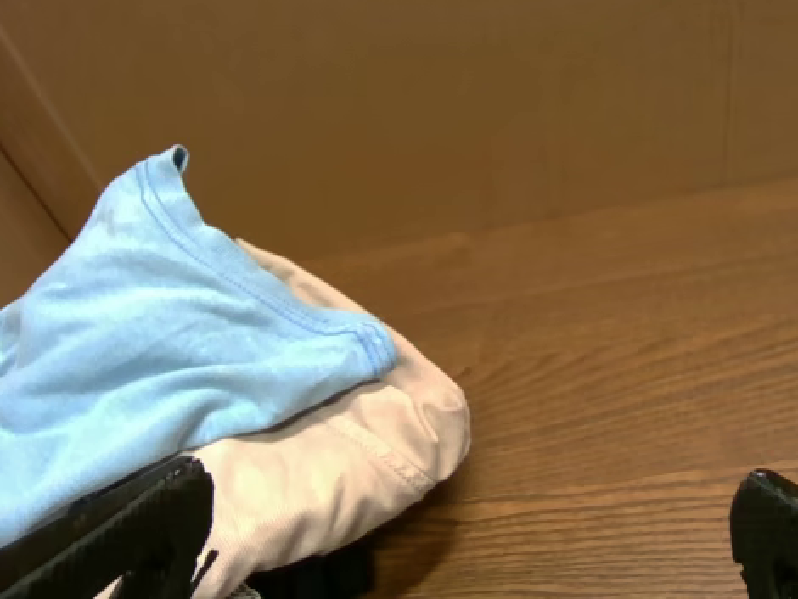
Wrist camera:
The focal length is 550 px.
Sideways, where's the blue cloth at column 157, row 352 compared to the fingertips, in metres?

The sideways correction needed to align the end effector with the blue cloth at column 157, row 352 is 0.141 metres left.

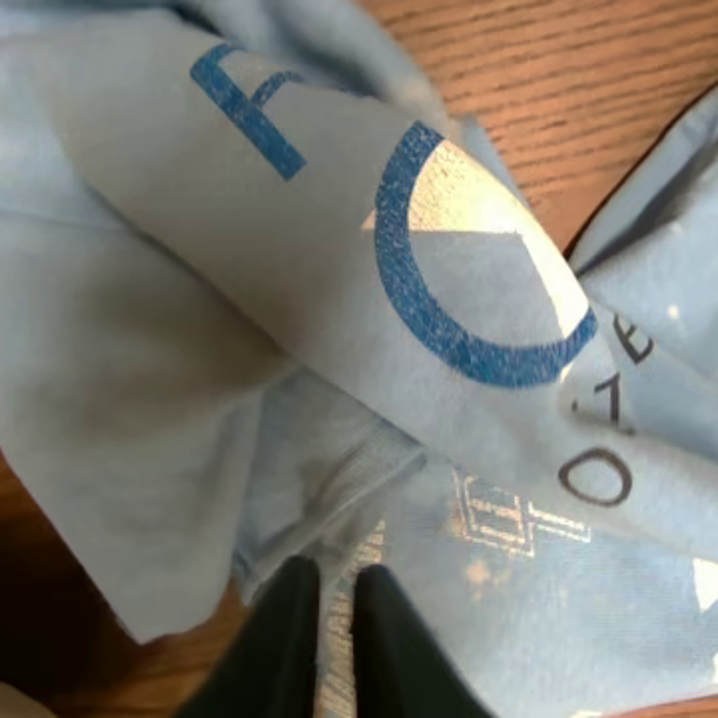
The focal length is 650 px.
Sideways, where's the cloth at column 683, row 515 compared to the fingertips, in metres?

The sideways correction needed to align the end effector with the cloth at column 683, row 515 is 0.073 metres right.

